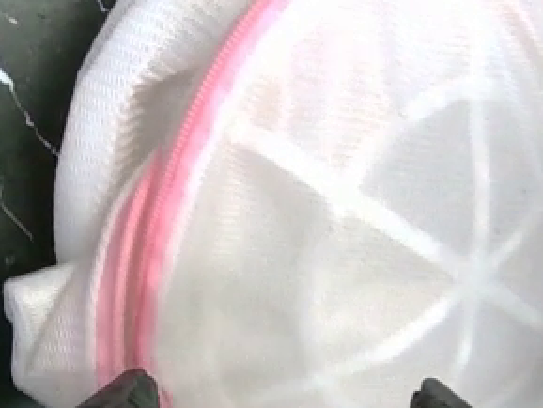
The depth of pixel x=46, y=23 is 7.4in.
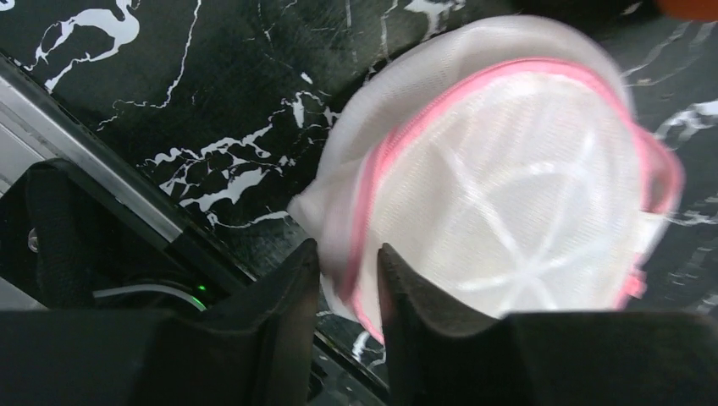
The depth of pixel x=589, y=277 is 7.2in.
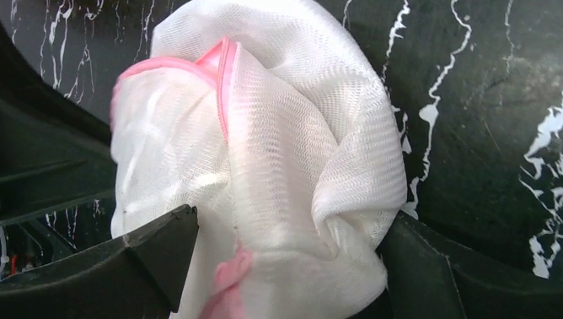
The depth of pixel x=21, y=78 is 8.5in.
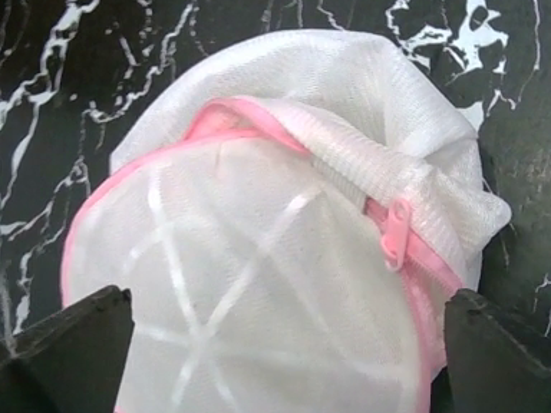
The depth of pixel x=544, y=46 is 9.0in.
